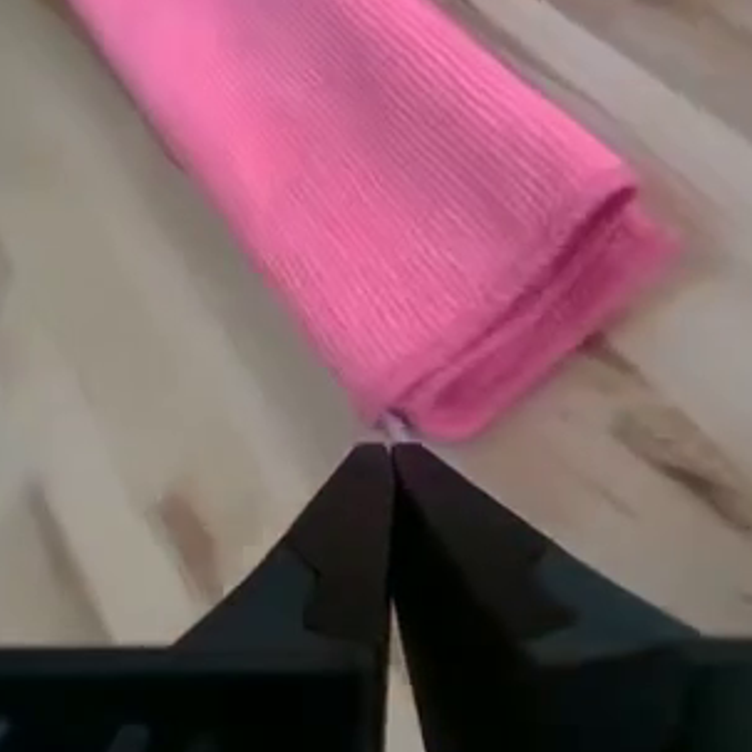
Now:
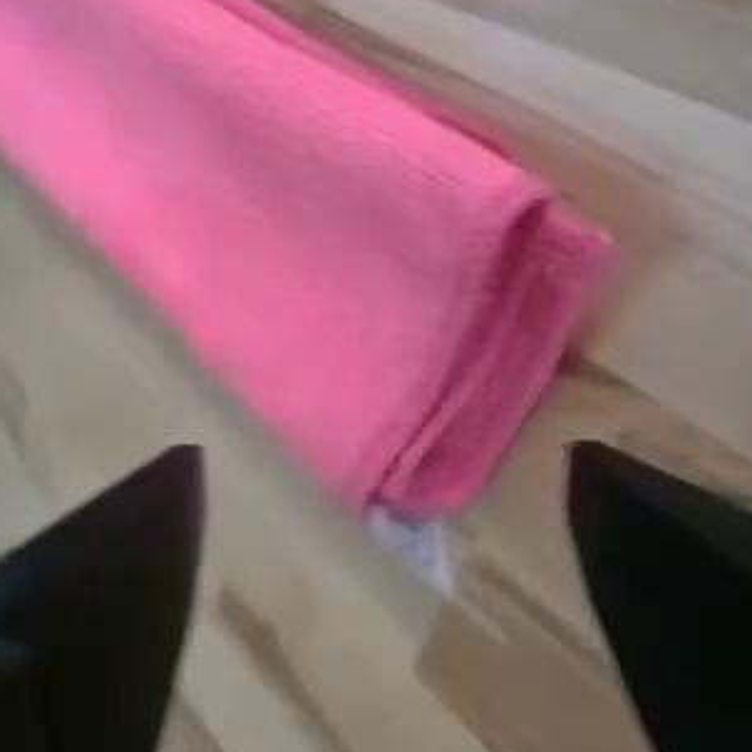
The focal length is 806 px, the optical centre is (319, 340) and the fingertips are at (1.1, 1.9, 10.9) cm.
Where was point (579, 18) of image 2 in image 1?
[692, 65]
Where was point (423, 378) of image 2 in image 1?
[477, 311]
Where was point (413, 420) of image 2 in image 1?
[456, 345]
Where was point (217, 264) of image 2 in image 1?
[296, 179]
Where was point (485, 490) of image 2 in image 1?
[483, 434]
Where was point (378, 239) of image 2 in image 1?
[471, 184]
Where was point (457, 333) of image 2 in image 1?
[524, 280]
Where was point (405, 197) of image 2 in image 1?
[513, 153]
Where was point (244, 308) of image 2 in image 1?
[309, 230]
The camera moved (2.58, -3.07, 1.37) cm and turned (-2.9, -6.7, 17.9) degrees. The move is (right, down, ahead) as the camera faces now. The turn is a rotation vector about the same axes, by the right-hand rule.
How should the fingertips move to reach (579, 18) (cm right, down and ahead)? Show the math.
In image 1: (692, 65)
Lens distortion: small
Without the rotation = (692, 65) rotated by (2.9, 6.7, -17.9) degrees = (701, -124)
Shift in y = -124 − 18 = -142 px
Pixels from centre = -124 − 340 = -464 px
Depth = (focal length × move down − pixels from centre × move ahead) / shift = (806 × (-3.07) − (-464) × 1.37) / (-142) = (-2474.42 − (-635.68)) / (-142) = -1838.74 / (-142) = 12.9 cm
Right of the camera = (x − centre x) × depth / focal length = (579 − 319) × 12.9 / 806 = 4.2 cm
Down from the camera = (y − centre y) × depth / focal length = (18 − 340) × 12.9 / 806 = -5.2 cm
From the fingertips = (right, down, depth) − fingertips = (4.2, -5.2, 12.9) − (1.1, 1.9, 10.9) = (3.1, -7.1, 2.0) cm
Would closing now pinch that exact spot? no
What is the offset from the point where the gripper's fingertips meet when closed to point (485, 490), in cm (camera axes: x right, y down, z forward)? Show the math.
In image 1: (483, 434)
Lens distortion: small
Without the rotation = (483, 434) rotated by (2.9, 6.7, -17.9) degrees = (597, 324)
Shift in y = 324 − 490 = -166 px
Pixels from centre = 324 − 340 = -16 px
Depth = (focal length × move down − pixels from centre × move ahead) / shift = (806 × (-3.07) − (-16) × 1.37) / (-166) = (-2474.42 − (-21.92)) / (-166) = -2452.5 / (-166) = 14.8 cm
Right of the camera = (x − centre x) × depth / focal length = (485 − 319) × 14.8 / 806 = 3.0 cm
Down from the camera = (y − centre y) × depth / focal length = (490 − 340) × 14.8 / 806 = 2.8 cm
From the fingertips = (right, down, depth) − fingertips = (3.0, 2.8, 14.8) − (1.1, 1.9, 10.9) = (1.9, 0.9, 3.9) cm
Would closing now pinch that exact spot? no
